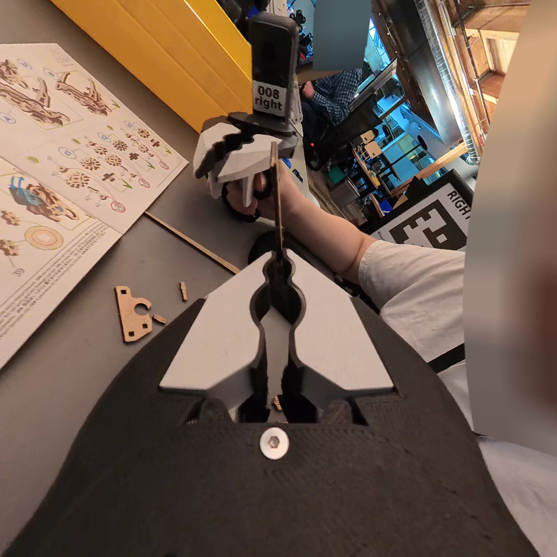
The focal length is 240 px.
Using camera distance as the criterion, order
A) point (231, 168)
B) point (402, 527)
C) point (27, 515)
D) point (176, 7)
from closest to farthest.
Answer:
point (402, 527)
point (27, 515)
point (231, 168)
point (176, 7)

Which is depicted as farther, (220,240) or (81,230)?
(220,240)

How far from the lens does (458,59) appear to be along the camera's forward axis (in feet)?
14.29

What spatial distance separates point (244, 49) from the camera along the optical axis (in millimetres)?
420

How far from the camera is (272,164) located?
5.27 inches

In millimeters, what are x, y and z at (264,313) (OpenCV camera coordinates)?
(-6, 15, 107)

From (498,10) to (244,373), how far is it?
20.490 feet

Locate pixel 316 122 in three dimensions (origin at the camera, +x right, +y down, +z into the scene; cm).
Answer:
(29.2, -119.8, 182.1)

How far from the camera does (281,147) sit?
0.22m

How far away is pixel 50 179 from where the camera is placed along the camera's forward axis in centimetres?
16.2

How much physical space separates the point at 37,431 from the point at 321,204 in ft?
12.38

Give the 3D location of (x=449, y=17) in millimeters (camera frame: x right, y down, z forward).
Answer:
(2895, -4421, 3969)

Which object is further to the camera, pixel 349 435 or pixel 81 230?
pixel 81 230

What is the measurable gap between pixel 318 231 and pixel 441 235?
1.485 feet

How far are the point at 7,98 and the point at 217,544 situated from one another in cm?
27.2

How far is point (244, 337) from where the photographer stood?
0.08 meters

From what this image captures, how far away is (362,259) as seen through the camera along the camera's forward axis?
0.44 metres

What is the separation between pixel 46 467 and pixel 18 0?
0.37 metres

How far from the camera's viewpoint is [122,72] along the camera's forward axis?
0.28m

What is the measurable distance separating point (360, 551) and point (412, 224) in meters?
0.80

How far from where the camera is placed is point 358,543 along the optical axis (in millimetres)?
39

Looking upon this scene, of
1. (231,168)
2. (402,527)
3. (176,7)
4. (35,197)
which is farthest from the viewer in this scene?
(176,7)

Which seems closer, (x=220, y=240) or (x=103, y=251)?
(x=103, y=251)
